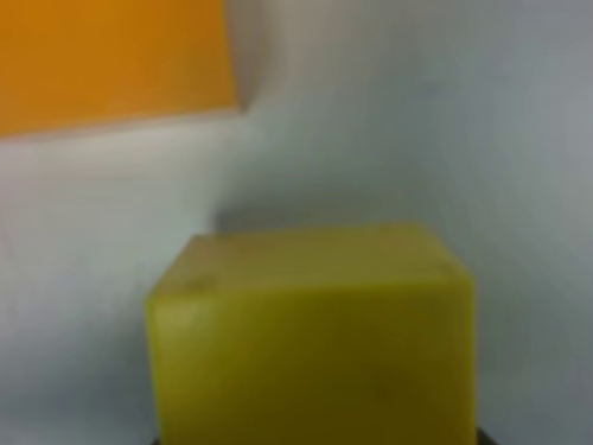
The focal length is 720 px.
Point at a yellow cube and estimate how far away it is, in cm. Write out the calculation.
Location: (314, 393)
Endpoints: (157, 400), (475, 395)
Span in pixels = √((475 - 157)² + (400 - 395)²) = 318 px
True span ≈ 3.9 cm
Depth = focal length × true span / span in pixels = 720 × 3.9 / 318 = 8.8 cm
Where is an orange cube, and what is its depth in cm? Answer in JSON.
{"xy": [84, 61], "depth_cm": 9.9}
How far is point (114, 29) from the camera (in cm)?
9.8
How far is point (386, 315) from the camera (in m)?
0.086
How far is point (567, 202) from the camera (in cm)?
14.3
